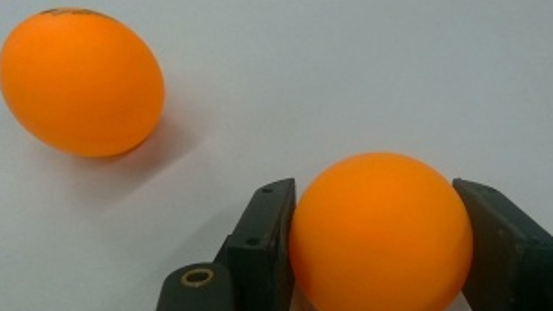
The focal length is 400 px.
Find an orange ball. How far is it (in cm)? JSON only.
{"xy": [79, 71], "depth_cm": 9.8}
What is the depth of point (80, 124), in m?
0.10
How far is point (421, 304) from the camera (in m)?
0.07
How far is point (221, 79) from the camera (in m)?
0.14
